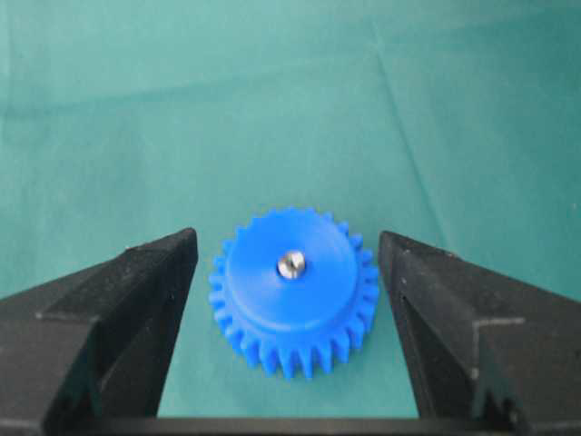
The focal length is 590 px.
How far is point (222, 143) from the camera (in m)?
0.353
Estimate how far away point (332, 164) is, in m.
0.340
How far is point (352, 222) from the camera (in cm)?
32.1
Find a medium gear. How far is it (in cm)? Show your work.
Pixel: (293, 292)
Edges: (289, 377), (297, 209)
Size in the image = sqrt((297 - 289)^2 + (377 - 209)^2) = 168 px
True size ≈ 7.8 cm
Depth = focal length * true size / size in the image = 590 * 7.8 / 168 = 27.4 cm
